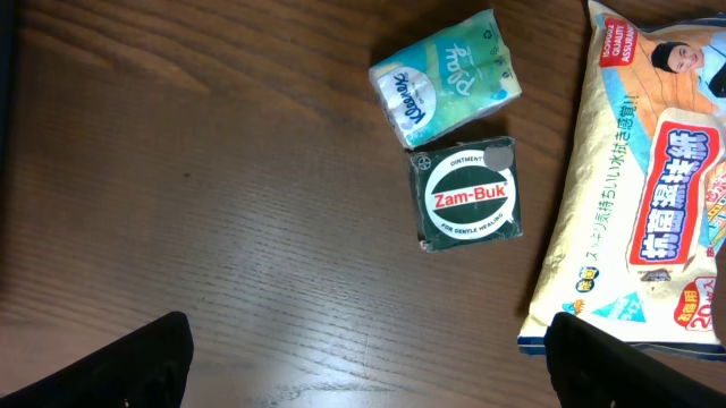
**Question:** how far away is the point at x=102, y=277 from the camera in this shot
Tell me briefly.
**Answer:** The point at x=102, y=277 sits 25.2cm from the camera.

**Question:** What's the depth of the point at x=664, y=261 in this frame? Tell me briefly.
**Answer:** In camera coordinates, the point at x=664, y=261 has a depth of 21.9cm.

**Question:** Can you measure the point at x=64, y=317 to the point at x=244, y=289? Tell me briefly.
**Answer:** A straight line from the point at x=64, y=317 to the point at x=244, y=289 would be 12.9cm long.

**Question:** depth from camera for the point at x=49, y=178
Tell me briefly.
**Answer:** Seen from the camera, the point at x=49, y=178 lies at a depth of 23.8cm.

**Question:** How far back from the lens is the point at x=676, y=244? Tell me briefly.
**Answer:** The depth of the point at x=676, y=244 is 21.8cm.

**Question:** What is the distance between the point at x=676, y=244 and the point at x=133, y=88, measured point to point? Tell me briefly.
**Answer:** Straight-line distance, the point at x=676, y=244 to the point at x=133, y=88: 34.6cm.

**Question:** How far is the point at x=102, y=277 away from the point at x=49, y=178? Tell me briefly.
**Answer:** The real-world distance between the point at x=102, y=277 and the point at x=49, y=178 is approximately 7.3cm.

